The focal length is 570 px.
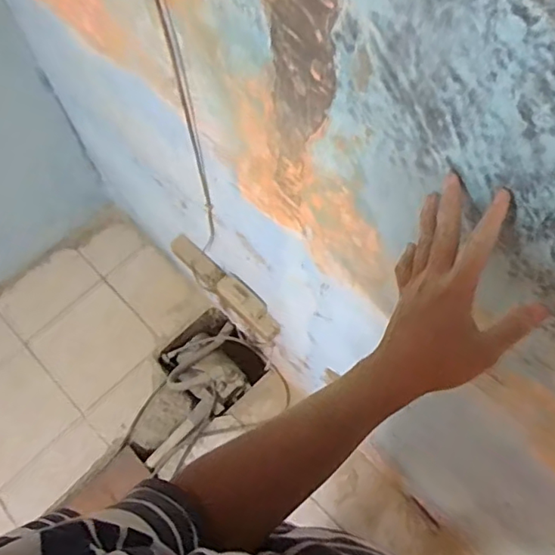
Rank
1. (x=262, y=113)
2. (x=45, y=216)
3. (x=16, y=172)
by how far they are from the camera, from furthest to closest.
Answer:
(x=45, y=216)
(x=16, y=172)
(x=262, y=113)

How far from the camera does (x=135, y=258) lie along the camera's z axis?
187.0 centimetres

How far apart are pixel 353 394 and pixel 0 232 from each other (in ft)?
5.08

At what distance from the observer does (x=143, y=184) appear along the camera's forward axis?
5.837 ft

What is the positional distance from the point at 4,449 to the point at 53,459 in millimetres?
153

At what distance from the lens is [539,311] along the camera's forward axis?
437mm

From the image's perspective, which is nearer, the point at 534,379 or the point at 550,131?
the point at 550,131

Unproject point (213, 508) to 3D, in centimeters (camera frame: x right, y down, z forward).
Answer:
(-5.3, 19.2, 47.0)

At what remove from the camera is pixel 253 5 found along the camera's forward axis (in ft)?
1.79

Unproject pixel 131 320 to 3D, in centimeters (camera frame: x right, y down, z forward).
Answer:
(-45.8, 13.4, 177.0)

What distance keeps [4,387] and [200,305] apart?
63.5 cm

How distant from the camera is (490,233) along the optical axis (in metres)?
0.45

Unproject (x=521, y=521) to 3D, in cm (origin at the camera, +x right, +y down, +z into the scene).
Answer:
(47.3, 47.3, 109.8)

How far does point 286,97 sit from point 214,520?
0.42 metres

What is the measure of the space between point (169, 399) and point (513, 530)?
0.98 meters

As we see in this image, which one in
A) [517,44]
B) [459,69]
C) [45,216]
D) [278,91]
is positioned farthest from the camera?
[45,216]

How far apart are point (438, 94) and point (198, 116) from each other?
50.4 cm

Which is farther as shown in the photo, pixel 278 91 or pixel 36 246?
pixel 36 246

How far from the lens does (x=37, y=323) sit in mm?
1761

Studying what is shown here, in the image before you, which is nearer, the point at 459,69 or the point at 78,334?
the point at 459,69

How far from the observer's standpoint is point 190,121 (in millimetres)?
874

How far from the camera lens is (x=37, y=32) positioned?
52.99 inches

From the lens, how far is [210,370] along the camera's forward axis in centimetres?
161.0
